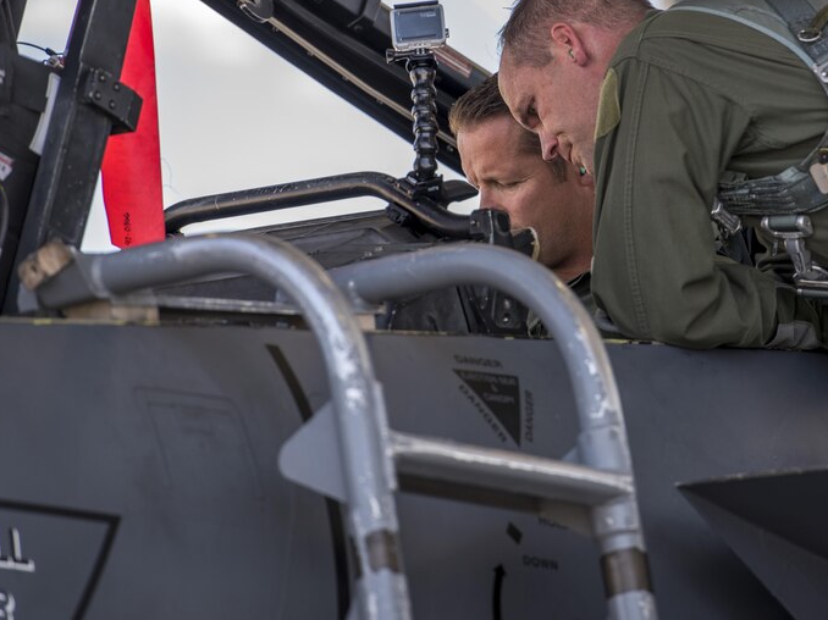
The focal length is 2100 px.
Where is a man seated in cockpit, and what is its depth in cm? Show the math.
Location: (526, 184)
Edges: (463, 97), (590, 304)
Size in the image = sqrt((590 - 463)**2 + (304 - 97)**2) = 243 px
True size ~ 31.9 cm
Distance = focal length * true size / size in the image = 2100 * 31.9 / 243 = 275.7 cm
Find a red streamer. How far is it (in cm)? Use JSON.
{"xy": [138, 64], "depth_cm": 236.8}
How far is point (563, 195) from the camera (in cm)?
274.6
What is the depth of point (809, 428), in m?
1.767
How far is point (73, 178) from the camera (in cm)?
161.3
